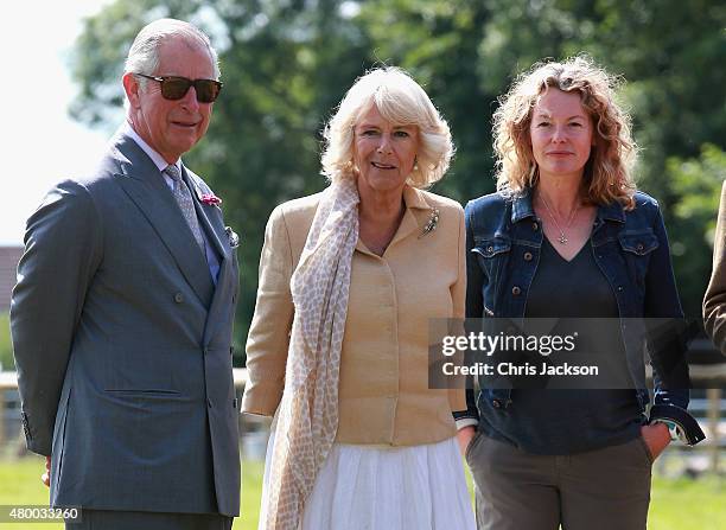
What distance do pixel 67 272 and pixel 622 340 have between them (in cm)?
250

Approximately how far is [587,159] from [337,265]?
142 centimetres

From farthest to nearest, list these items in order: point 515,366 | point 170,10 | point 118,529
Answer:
point 170,10, point 515,366, point 118,529

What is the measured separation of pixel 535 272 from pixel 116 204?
200 cm

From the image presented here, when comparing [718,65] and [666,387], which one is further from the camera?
[718,65]

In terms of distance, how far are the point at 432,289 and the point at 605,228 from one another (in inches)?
37.2

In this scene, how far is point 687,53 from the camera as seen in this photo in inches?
1684

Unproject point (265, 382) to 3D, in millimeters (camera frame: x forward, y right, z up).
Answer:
(9453, -334, -401)

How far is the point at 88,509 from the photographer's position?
325 inches

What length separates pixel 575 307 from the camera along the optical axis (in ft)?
31.8

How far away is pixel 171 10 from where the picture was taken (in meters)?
61.8

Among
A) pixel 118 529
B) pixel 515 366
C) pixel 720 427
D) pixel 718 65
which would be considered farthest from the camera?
pixel 718 65

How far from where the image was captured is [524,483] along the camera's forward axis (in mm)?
9742

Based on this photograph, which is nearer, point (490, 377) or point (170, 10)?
point (490, 377)

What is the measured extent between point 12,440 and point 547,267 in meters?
21.7

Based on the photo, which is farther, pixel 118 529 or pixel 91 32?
pixel 91 32

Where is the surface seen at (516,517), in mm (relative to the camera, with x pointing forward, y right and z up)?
(9727, 539, -887)

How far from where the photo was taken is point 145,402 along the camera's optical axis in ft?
27.4

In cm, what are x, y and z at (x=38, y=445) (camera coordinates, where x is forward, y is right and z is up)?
(862, -101, -56)

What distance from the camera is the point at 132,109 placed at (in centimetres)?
902

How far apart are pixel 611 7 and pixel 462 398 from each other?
3630cm

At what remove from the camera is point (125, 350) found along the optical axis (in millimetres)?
8305

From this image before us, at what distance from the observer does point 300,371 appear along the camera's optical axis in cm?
909
